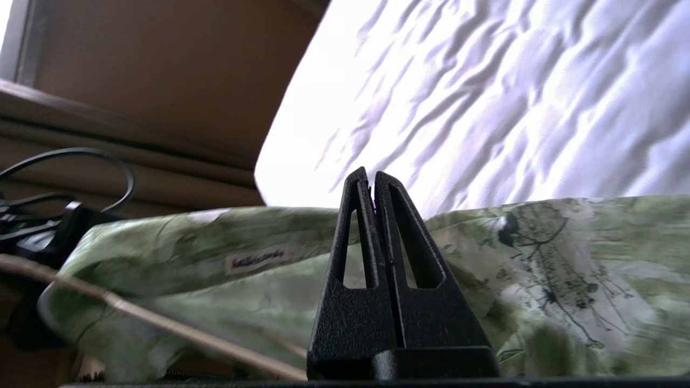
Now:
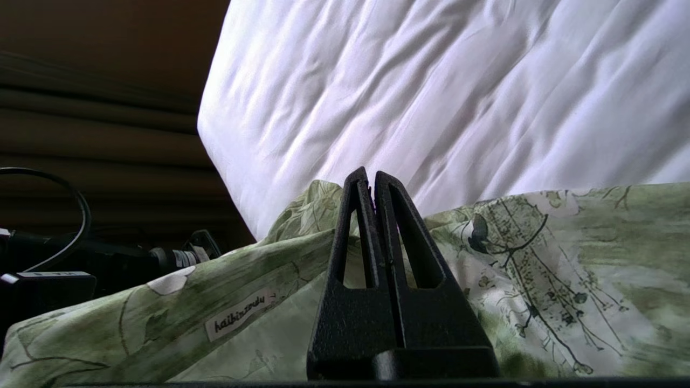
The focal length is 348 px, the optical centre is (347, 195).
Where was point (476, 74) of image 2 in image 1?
[490, 127]
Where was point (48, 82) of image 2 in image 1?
[128, 136]
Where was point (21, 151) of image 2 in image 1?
[97, 193]
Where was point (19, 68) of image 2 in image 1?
[109, 125]
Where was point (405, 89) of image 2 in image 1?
[435, 139]
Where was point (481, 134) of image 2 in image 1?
[495, 171]
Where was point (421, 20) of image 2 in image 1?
[447, 88]
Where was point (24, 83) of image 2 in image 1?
[110, 137]
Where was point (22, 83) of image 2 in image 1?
[109, 137]
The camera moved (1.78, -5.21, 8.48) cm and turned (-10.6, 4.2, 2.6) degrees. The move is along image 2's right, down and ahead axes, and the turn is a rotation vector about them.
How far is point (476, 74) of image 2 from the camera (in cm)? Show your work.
In image 1: (490, 127)
Lens distortion: small
Corrected for the turn = (490, 127) rotated by (10.6, -4.2, -2.6) degrees = (463, 54)
Parallax in y = 54 - 74 = -20 px
Pixels from centre = 54 - 195 = -141 px
Depth = (focal length * move down - pixels from centre * move ahead) / parallax = (348 * (-5.21) - (-141) * 8.48) / (-20) = (-1813.08 - (-1195.68)) / (-20) = -617.4 / (-20) = 30.9 cm
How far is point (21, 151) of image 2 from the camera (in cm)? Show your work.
In image 1: (97, 193)
Lens distortion: small
Corrected for the turn = (97, 193) rotated by (10.6, -4.2, -2.6) degrees = (50, 139)
Parallax in x = 50 - 21 = 29 px
Pixels from centre = 50 - 347 = -297 px
Depth = (focal length * move right - pixels from centre * move ahead) / parallax = (348 * 1.78 - (-297) * 8.48) / 29 = (619.44 - (-2518.56)) / 29 = 3138 / 29 = 108.2 cm
